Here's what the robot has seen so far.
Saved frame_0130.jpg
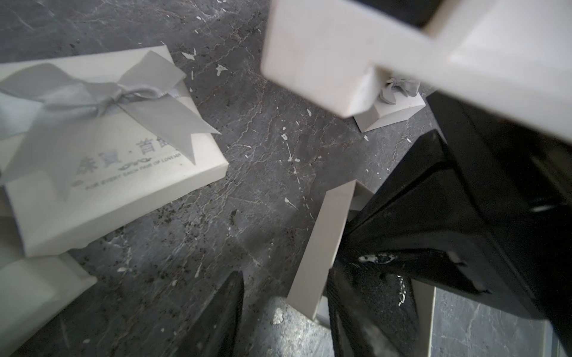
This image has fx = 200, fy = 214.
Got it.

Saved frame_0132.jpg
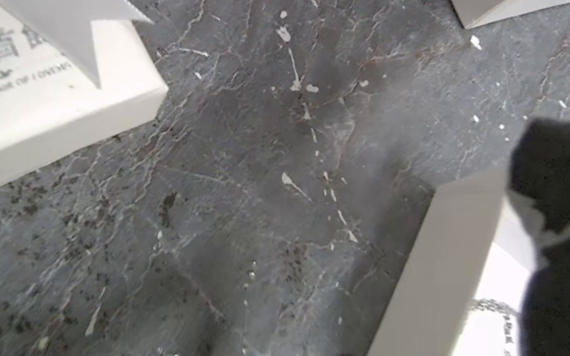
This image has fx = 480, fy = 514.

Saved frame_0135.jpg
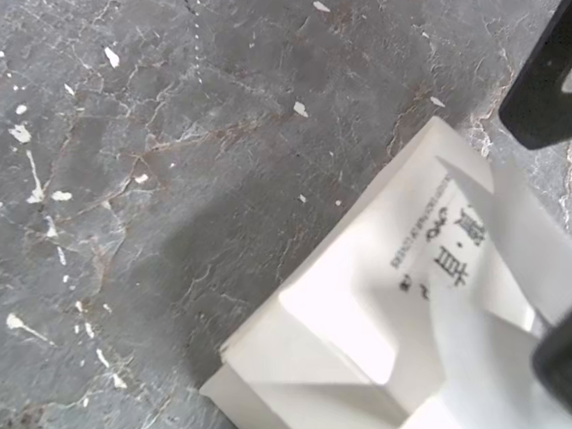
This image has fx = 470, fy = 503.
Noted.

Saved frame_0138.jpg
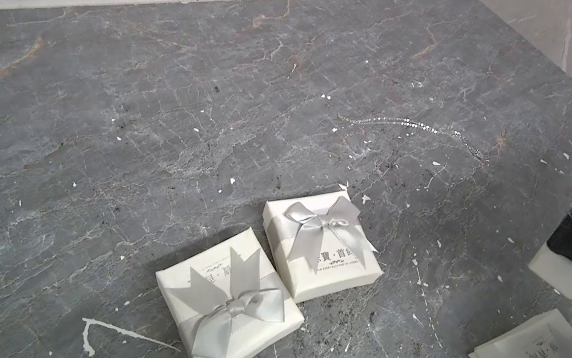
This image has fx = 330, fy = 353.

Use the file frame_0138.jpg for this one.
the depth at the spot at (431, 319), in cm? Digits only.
27.4
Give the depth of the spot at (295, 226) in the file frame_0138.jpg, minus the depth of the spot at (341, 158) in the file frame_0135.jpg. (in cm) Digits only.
9.5
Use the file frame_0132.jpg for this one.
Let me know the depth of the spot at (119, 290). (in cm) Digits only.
12.7
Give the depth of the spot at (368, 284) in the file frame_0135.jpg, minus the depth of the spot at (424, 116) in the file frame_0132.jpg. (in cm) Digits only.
-10.1
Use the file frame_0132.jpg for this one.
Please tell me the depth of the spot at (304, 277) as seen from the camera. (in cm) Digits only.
14.9
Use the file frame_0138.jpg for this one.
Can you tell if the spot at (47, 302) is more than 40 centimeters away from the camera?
no
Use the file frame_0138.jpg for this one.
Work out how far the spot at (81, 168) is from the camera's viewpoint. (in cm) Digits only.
29.4
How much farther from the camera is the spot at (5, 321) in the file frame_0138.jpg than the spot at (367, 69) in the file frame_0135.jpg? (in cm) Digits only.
3.3
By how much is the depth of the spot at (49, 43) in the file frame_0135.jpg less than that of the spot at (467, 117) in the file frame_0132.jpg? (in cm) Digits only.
5.0
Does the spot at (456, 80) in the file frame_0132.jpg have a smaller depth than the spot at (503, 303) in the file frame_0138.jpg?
yes
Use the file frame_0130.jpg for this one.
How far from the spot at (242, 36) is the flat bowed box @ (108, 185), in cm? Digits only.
16.3
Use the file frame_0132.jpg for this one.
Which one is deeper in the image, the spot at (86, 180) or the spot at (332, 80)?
spot at (332, 80)
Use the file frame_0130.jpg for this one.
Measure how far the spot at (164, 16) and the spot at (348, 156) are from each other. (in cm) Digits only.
18.8
